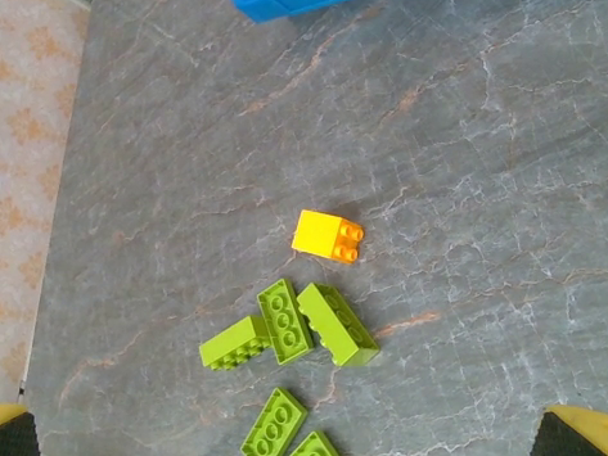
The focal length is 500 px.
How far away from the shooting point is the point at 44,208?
2.555 feet

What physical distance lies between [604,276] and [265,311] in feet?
0.81

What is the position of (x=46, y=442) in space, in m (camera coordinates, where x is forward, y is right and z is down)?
(0.599, -0.318, 0.266)

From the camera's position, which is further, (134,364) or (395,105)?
(134,364)

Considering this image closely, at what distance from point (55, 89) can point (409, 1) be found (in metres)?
0.62

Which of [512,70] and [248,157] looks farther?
[248,157]

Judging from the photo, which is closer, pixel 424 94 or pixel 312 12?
pixel 424 94

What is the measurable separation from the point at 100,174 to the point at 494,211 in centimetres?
50.7

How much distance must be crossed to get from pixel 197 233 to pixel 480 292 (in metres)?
0.29

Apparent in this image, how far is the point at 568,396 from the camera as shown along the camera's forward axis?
0.29 meters

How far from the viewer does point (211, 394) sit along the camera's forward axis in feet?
1.49

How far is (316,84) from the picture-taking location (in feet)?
1.51

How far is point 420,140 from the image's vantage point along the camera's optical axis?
38.4 cm

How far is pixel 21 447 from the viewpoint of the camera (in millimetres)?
85

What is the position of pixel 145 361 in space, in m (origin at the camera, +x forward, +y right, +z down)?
(0.519, -0.167, 0.141)

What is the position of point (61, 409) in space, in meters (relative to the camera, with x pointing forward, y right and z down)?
(0.595, -0.298, 0.222)

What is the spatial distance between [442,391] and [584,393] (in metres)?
0.08

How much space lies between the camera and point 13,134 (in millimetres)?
746

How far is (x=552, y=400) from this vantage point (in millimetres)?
297

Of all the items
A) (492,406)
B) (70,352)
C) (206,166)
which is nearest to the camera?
(492,406)

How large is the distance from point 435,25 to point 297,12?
13.1 cm

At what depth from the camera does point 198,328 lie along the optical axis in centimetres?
48.3

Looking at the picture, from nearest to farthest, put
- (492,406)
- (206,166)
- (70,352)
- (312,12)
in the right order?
1. (492,406)
2. (312,12)
3. (206,166)
4. (70,352)
